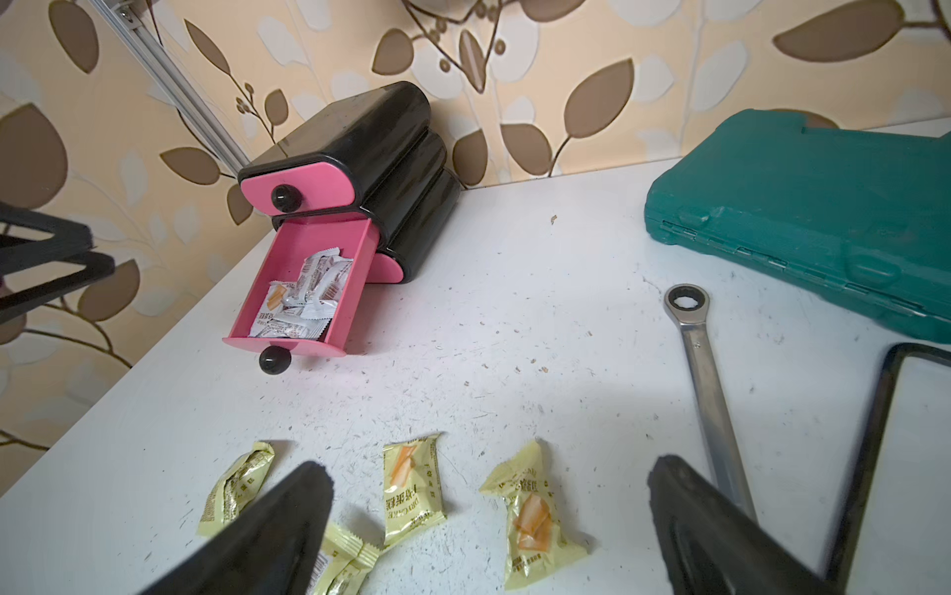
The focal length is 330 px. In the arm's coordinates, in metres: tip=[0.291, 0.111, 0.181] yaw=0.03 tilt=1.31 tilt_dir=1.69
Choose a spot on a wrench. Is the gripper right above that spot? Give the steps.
Wrench: at (688, 317)
Going straight down, the gripper lands at: (572, 590)
Error right in the image ≈ 0.137 m
Error up in the image ≈ 0.169 m
Image right, in the arm's axes = (cos(yaw), sin(yaw)) = (cos(0.03), sin(0.03)) = (1.000, 0.030)
Image up, in the arm's axes = (-sin(yaw), cos(yaw)) = (-0.030, 1.000)
Move = error right × image right + error up × image up = 0.137 × (1.000, 0.030) + 0.169 × (-0.030, 1.000) = (0.132, 0.173) m
Target = tip + move = (0.291, 0.111) + (0.132, 0.173) = (0.423, 0.284) m
Length of the move = √(0.132² + 0.173²) = 0.218 m
Lined up (within 0.02 m)? 0.218 ≥ 0.02, so no
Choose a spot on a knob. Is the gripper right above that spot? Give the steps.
Knob: at (285, 197)
Going straight down, the gripper lands at: (572, 590)
Error right in the image ≈ -0.249 m
Error up in the image ≈ 0.321 m
Image right, in the arm's axes = (cos(yaw), sin(yaw)) = (cos(0.03), sin(0.03)) = (1.000, 0.030)
Image up, in the arm's axes = (-sin(yaw), cos(yaw)) = (-0.030, 1.000)
Move = error right × image right + error up × image up = -0.249 × (1.000, 0.030) + 0.321 × (-0.030, 1.000) = (-0.259, 0.314) m
Target = tip + move = (0.291, 0.111) + (-0.259, 0.314) = (0.032, 0.425) m
Length of the move = √((-0.259)² + 0.314²) = 0.407 m
Lined up (within 0.02 m)? 0.407 ≥ 0.02, so no
